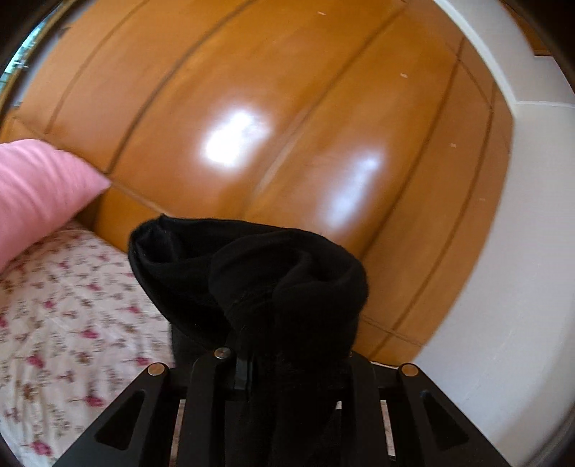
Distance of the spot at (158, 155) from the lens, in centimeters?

44.1 centimeters

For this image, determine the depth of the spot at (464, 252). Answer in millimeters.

822 millimeters

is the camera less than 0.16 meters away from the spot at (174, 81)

no

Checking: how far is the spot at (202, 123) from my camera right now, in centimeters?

44.3 centimeters

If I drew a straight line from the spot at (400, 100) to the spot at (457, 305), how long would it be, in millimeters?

1059 millimeters

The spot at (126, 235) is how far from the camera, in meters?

0.479 meters

